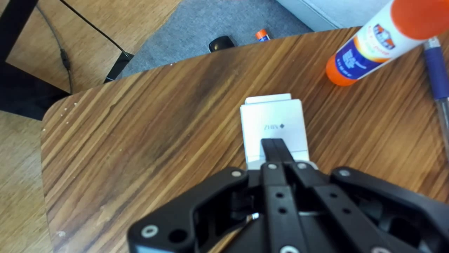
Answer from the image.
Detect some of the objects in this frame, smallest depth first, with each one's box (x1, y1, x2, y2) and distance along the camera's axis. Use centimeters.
1. glue stick: [326, 0, 449, 86], 12.3 cm
2. black computer mouse: [209, 36, 235, 52], 66.7 cm
3. glue stick: [255, 29, 270, 42], 67.3 cm

